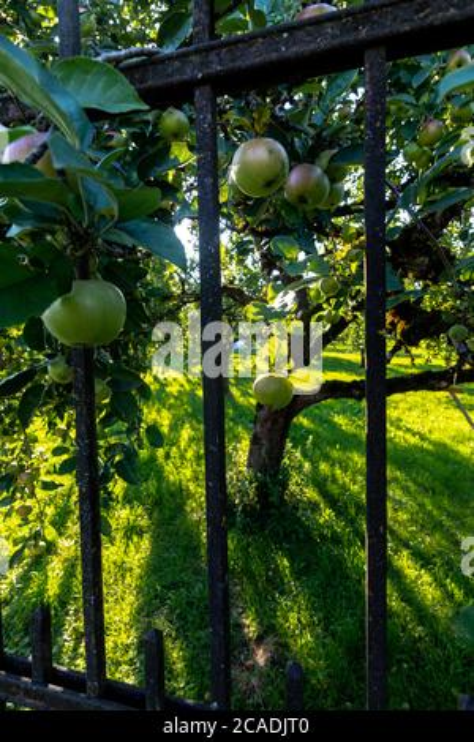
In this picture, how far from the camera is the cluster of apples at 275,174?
33 in.
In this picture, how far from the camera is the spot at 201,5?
29 in.
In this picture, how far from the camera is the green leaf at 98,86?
26 in.
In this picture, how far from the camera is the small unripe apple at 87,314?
26 in.
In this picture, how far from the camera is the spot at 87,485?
31 in.
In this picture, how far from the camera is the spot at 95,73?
26 in.
